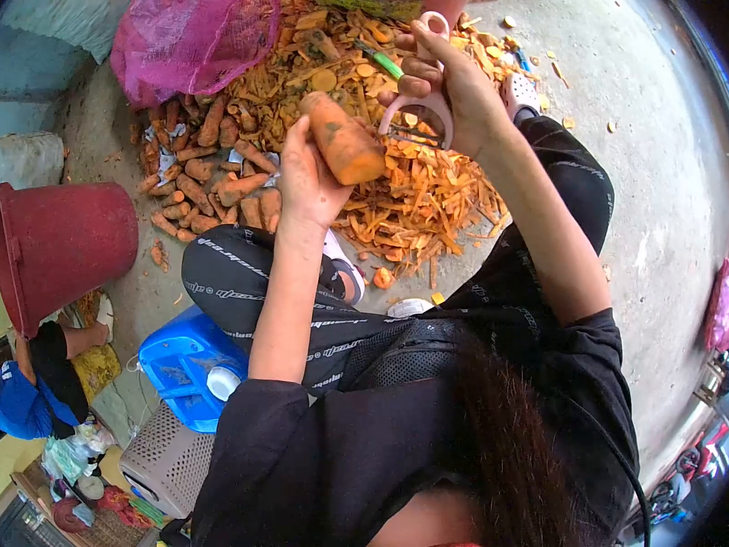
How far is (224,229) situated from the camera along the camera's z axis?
32.1cm

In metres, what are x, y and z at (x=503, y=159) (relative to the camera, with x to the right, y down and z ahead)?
(0.118, -0.093, 0.199)

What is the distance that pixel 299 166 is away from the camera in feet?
0.81

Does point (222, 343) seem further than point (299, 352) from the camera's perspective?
Yes

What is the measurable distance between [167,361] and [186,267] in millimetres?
307

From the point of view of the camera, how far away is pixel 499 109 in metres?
0.17

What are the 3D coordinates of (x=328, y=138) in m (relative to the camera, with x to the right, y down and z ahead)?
(-0.033, -0.133, 0.251)

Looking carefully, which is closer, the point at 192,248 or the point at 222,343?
the point at 192,248

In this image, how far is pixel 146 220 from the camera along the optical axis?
2.369 ft

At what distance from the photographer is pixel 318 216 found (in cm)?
27.6

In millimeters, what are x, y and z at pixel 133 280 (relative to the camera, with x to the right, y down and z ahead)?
(-860, 27, 787)

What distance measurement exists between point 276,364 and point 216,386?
9.24 inches

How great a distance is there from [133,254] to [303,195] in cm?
90.1

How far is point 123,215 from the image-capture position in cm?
68.3

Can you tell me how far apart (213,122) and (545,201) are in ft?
2.34

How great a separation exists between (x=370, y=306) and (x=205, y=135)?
62.8 cm

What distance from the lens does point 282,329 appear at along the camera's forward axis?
296mm

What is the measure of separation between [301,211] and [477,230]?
21.06 inches

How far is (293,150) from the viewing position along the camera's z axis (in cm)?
24.8

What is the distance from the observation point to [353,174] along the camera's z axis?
262 millimetres
